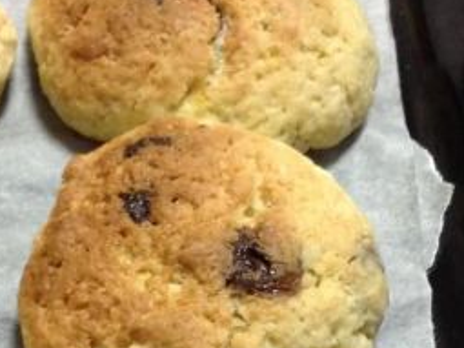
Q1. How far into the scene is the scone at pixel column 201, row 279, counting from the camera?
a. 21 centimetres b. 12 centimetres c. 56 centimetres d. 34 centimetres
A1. d.

